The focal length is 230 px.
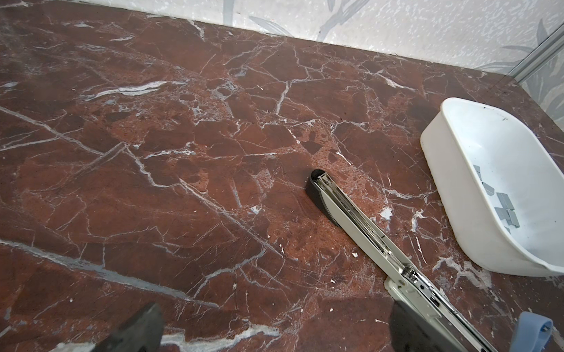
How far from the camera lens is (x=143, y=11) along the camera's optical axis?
0.424 m

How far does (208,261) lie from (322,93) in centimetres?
31.6

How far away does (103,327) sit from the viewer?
17.8cm

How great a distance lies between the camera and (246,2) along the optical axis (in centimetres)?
45.8

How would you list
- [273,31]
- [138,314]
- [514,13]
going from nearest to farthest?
1. [138,314]
2. [273,31]
3. [514,13]

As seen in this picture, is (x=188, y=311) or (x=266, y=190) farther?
(x=266, y=190)

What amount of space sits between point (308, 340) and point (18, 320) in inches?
9.21

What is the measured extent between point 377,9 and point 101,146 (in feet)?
1.851

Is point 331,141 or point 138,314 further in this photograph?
point 331,141

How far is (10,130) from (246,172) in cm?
25.7

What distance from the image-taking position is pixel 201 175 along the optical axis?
270 mm

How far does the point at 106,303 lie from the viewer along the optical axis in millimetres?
186

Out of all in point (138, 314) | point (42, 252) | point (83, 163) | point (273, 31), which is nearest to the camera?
point (138, 314)

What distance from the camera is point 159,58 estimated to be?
0.356 meters

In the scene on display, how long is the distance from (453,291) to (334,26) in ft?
1.659

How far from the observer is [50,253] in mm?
195

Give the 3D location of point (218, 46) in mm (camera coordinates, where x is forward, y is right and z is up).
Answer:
(407, -111, 212)

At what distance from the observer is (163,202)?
0.795 feet

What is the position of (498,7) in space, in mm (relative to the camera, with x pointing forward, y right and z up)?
(550, 492, 357)

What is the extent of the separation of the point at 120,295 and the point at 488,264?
1.302 ft

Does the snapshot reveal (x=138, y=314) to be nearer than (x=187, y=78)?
Yes

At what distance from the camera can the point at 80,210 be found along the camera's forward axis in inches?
8.59

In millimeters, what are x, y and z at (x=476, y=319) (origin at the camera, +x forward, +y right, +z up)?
(262, 219, -152)
